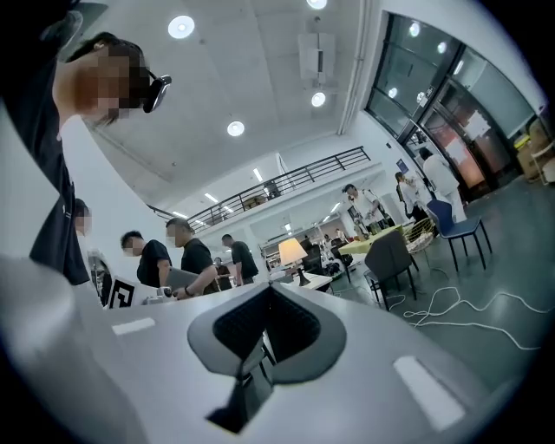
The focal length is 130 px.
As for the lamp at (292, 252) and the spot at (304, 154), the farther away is the spot at (304, 154).
